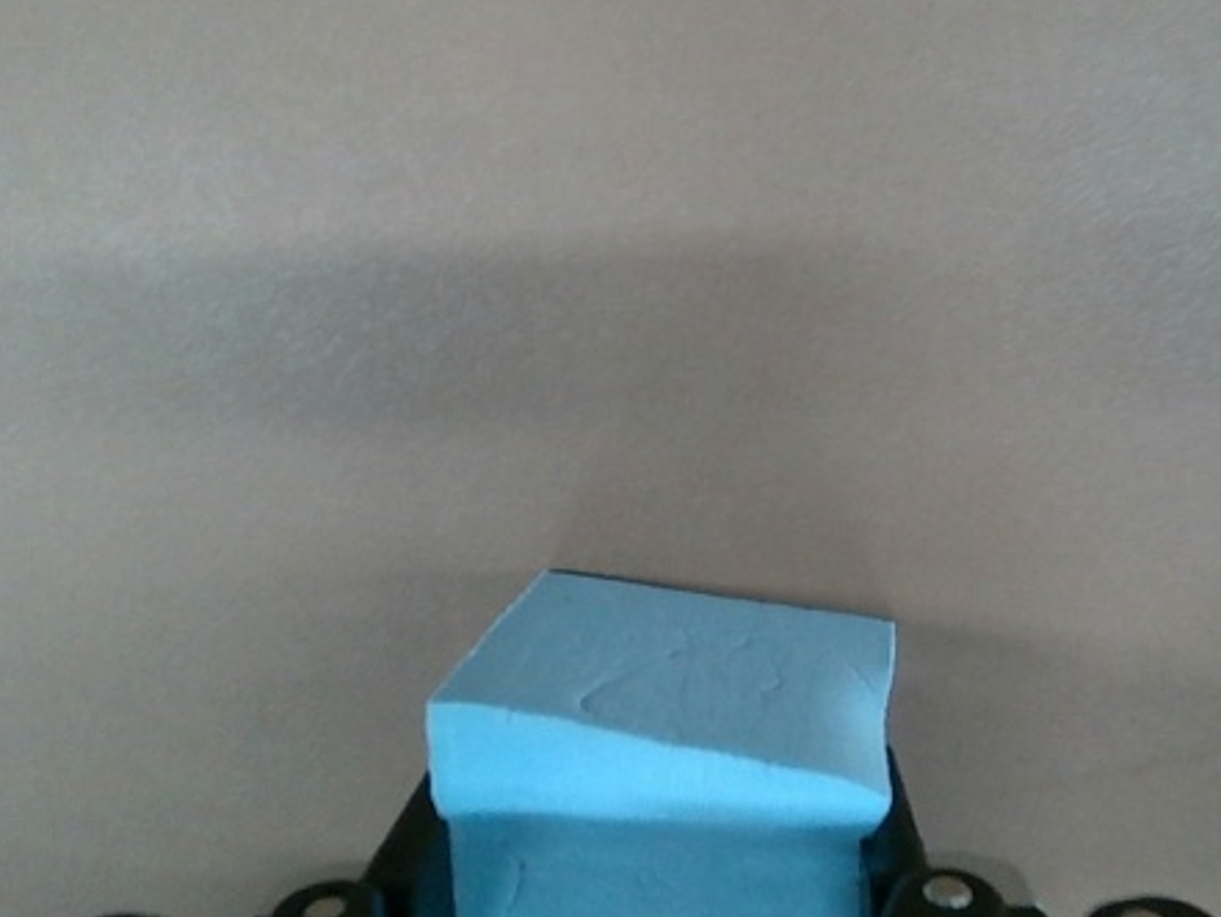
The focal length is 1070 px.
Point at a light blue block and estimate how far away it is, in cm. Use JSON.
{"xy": [661, 788], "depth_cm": 12.9}
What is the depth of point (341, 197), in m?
0.182
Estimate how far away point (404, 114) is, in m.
0.178
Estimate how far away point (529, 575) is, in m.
0.187
